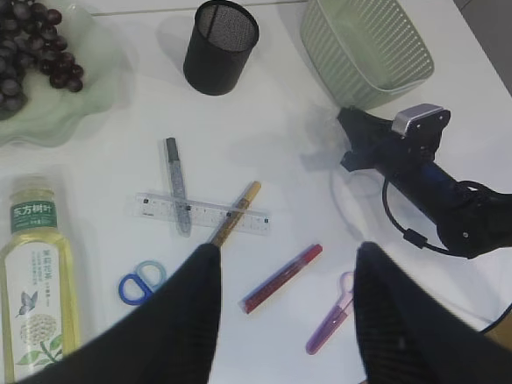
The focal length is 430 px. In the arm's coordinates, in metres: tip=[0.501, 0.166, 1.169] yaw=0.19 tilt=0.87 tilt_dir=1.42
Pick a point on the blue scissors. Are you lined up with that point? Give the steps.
Blue scissors: pixel (138, 278)
Going straight down, the gripper lands at: (143, 334)
Error right in the picture ≈ -0.013 m
Error up in the picture ≈ 0.058 m
Picture right, in the arm's axes = (cos(yaw), sin(yaw)) = (cos(0.19), sin(0.19)) = (0.982, 0.189)
Picture up, in the arm's axes = (-sin(yaw), cos(yaw)) = (-0.189, 0.982)
Move = error right × picture right + error up × picture up = -0.013 × (0.982, 0.189) + 0.058 × (-0.189, 0.982) = (-0.024, 0.054) m
New position = tip + move = (0.501, 0.166) + (-0.024, 0.054) = (0.477, 0.220) m
Distance to move = √((-0.024)² + 0.054²) = 0.059 m
Lined up (within 0.02 m)? 0.059 ≥ 0.02, so no
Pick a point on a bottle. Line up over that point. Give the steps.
Bottle: pixel (39, 309)
Going straight down, the gripper lands at: (143, 334)
Error right in the picture ≈ -0.098 m
Error up in the picture ≈ 0.016 m
Picture right, in the arm's axes = (cos(yaw), sin(yaw)) = (cos(0.19), sin(0.19)) = (0.982, 0.189)
Picture up, in the arm's axes = (-sin(yaw), cos(yaw)) = (-0.189, 0.982)
Move = error right × picture right + error up × picture up = -0.098 × (0.982, 0.189) + 0.016 × (-0.189, 0.982) = (-0.099, -0.003) m
New position = tip + move = (0.501, 0.166) + (-0.099, -0.003) = (0.402, 0.163) m
Distance to move = √((-0.099)² + (-0.003)²) = 0.099 m
Lined up already (within 0.02 m)? 0.099 ≥ 0.02, so no
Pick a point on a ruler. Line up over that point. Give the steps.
Ruler: pixel (152, 206)
Going straight down, the gripper lands at: (143, 334)
Error right in the picture ≈ -0.010 m (measured parallel to the ground, though from here the point appears right of the landing spot)
Error up in the picture ≈ 0.140 m
Picture right, in the arm's axes = (cos(yaw), sin(yaw)) = (cos(0.19), sin(0.19)) = (0.982, 0.189)
Picture up, in the arm's axes = (-sin(yaw), cos(yaw)) = (-0.189, 0.982)
Move = error right × picture right + error up × picture up = -0.010 × (0.982, 0.189) + 0.140 × (-0.189, 0.982) = (-0.036, 0.136) m
New position = tip + move = (0.501, 0.166) + (-0.036, 0.136) = (0.465, 0.302) m
Distance to move = √((-0.036)² + 0.136²) = 0.141 m
Lined up already (within 0.02 m)? 0.141 ≥ 0.02, so no
